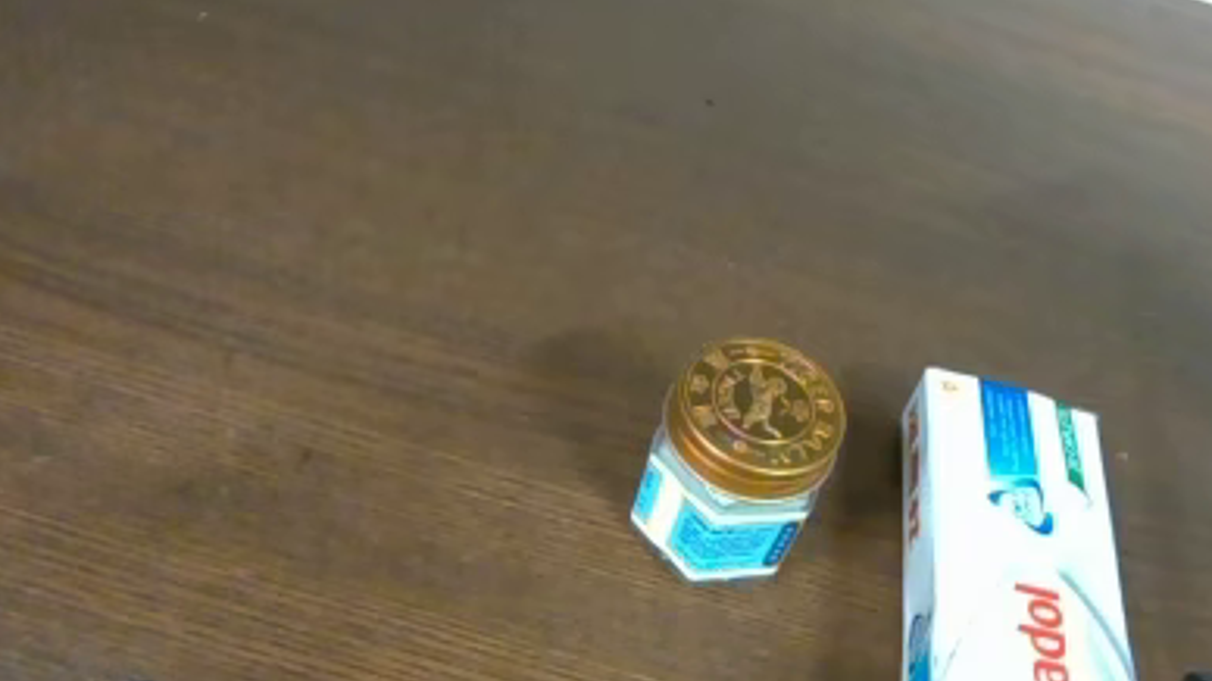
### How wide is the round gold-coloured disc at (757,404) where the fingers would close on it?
Approx. 38 mm.

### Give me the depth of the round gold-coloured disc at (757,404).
Approx. 225 mm.

